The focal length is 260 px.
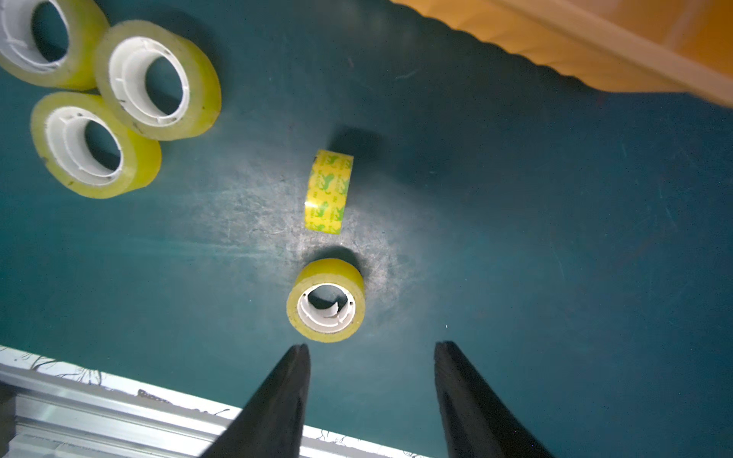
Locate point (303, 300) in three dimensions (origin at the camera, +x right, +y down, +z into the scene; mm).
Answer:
(-39, 46, 164)

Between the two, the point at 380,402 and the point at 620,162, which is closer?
the point at 620,162

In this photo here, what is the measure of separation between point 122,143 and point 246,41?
79 millimetres

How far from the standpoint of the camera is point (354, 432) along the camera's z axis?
0.217m

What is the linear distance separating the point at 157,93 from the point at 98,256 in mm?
106

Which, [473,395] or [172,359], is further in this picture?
[172,359]

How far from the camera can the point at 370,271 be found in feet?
0.570

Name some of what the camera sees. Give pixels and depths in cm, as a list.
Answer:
- flat-lying roll (326, 306): 17.8 cm
- green-patterned roll (328, 190): 12.5 cm

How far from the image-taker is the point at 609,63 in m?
0.101

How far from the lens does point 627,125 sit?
153 millimetres

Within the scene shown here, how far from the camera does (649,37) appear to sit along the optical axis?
0.137m

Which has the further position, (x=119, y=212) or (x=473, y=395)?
(x=119, y=212)

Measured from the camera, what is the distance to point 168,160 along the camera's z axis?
0.487 ft

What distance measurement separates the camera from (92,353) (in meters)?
0.184

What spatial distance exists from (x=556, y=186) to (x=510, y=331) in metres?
0.104

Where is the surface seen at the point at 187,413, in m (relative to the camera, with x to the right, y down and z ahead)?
(-0.140, 0.142, 0.204)

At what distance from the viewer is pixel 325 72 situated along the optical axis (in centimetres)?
13.9

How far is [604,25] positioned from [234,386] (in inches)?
10.95
